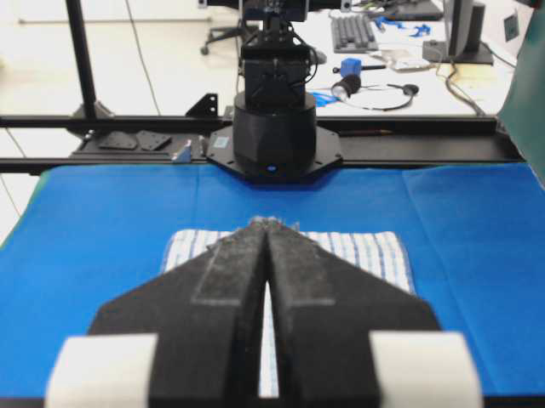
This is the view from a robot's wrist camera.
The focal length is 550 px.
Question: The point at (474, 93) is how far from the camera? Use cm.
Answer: 126.9 cm

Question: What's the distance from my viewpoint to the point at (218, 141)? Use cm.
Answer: 84.6 cm

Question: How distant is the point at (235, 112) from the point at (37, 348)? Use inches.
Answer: 16.3 in

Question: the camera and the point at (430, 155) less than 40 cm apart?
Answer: no

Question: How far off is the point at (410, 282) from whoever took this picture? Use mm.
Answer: 586 mm

